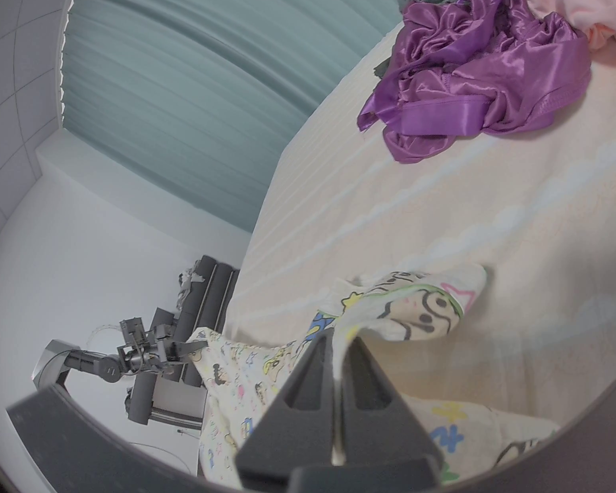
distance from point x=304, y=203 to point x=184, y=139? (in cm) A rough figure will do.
167 centimetres

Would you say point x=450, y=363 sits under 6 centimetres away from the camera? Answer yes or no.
No

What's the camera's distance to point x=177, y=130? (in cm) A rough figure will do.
139 centimetres

